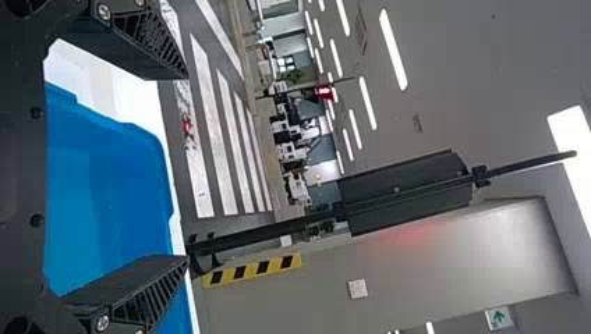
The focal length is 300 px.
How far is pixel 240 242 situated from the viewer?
168.4 cm

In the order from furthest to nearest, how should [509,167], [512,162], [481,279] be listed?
[512,162] → [481,279] → [509,167]

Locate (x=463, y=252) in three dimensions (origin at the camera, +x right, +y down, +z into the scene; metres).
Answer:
(1.224, 0.655, 2.257)

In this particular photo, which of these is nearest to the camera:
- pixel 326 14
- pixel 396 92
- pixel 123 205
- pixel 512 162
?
pixel 123 205

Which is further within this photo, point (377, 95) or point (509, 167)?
point (377, 95)

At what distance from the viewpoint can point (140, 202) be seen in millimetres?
425

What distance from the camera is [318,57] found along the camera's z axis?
7285mm

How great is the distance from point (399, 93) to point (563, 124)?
306.5 cm

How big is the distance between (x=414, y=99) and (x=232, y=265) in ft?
11.118

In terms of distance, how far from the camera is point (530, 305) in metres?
2.694

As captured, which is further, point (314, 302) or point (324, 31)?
point (324, 31)

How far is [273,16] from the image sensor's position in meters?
7.571

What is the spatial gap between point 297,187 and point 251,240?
6.866 m

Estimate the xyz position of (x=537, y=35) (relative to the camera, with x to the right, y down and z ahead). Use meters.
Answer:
(1.628, -0.896, 2.061)

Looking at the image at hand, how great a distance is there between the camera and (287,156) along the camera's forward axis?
7879mm

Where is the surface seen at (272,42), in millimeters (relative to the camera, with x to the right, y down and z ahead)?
(-702, -3127, 7646)

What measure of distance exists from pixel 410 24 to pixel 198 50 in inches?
108.51

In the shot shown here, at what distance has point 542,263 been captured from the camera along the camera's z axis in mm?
2196

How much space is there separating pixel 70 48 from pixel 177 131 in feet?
7.608

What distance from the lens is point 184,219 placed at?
2.366 metres

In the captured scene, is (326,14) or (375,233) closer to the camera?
(375,233)

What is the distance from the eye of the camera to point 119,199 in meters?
0.418

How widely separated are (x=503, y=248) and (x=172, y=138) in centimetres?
271.3
